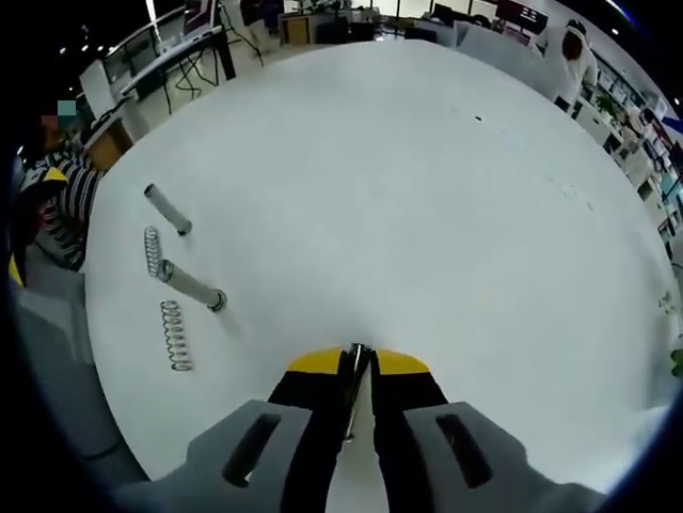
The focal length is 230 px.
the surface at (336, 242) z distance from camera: 16.2 centimeters
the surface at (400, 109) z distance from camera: 25.5 centimeters
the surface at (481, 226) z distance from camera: 16.7 centimeters
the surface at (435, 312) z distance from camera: 13.7 centimeters
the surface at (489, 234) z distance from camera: 16.4 centimeters
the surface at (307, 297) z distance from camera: 14.3 centimeters
